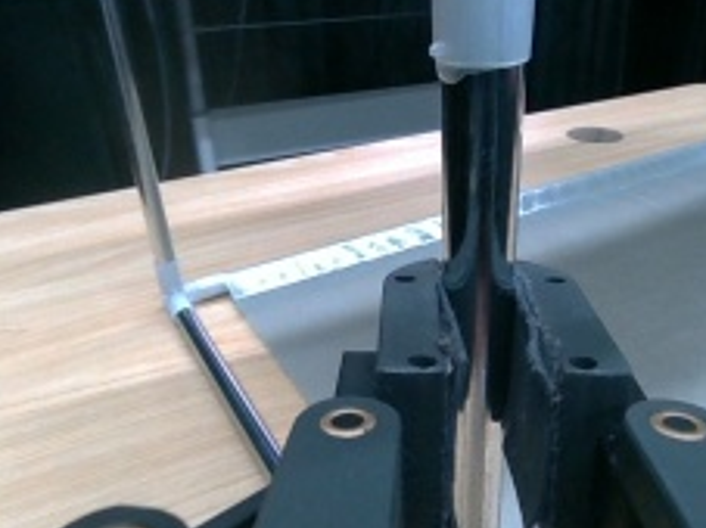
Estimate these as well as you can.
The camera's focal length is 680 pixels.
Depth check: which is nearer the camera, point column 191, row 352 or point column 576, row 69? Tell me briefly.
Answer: Point column 191, row 352 is in front.
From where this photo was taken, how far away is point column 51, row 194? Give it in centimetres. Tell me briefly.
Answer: Depth: 160.8 centimetres.
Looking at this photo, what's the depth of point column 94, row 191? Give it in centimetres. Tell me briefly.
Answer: 157.3 centimetres.
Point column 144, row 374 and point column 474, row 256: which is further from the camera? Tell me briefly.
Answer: I think point column 144, row 374.
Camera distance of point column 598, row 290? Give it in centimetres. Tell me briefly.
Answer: 35.2 centimetres, roughly.
